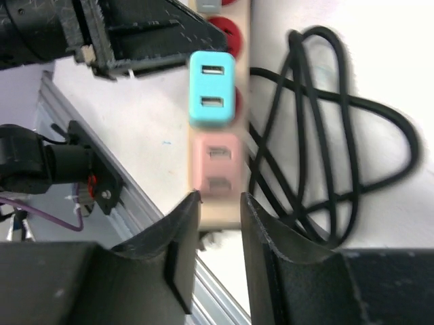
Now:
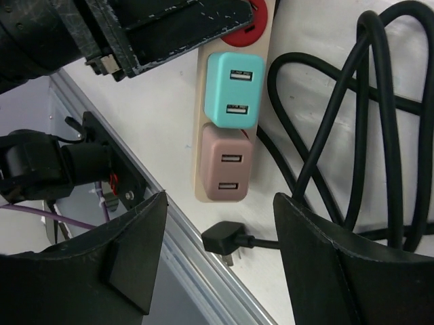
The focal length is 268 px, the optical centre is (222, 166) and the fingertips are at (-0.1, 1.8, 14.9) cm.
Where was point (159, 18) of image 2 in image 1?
[142, 28]
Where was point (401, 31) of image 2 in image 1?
[318, 46]
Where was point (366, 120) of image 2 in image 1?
[302, 111]
